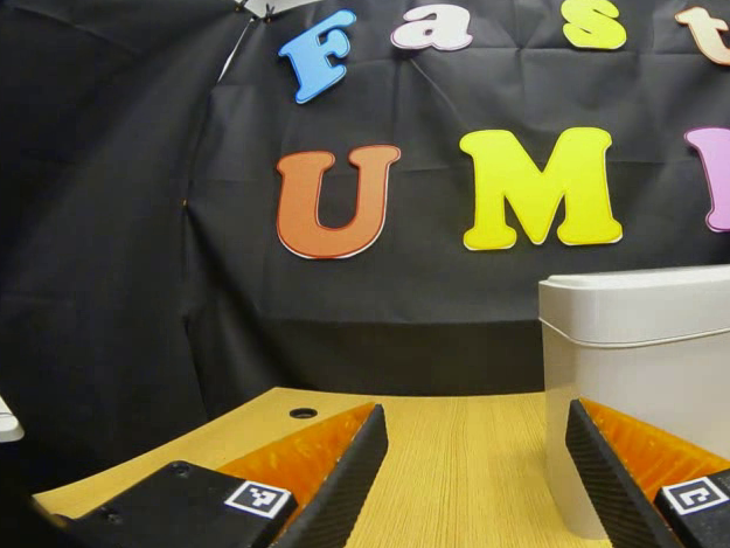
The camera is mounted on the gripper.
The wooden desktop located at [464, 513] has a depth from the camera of 0.310 metres.
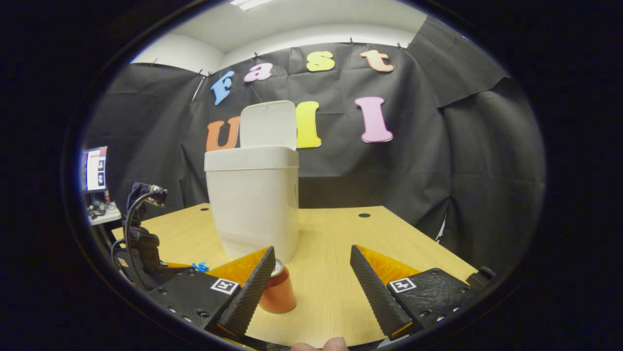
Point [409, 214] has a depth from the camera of 0.704 metres.
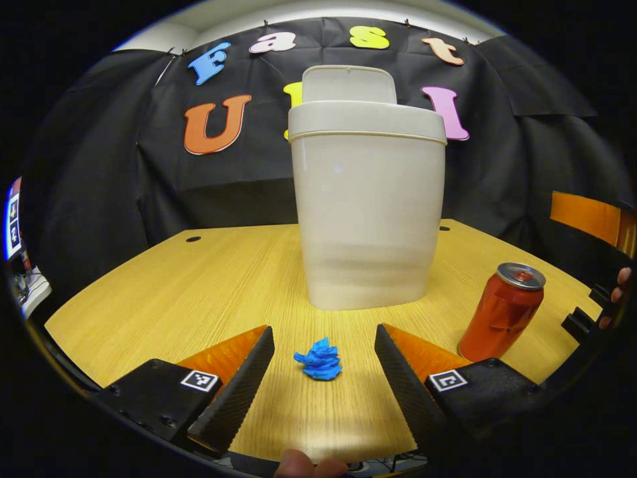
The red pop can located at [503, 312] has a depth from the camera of 0.113 metres.
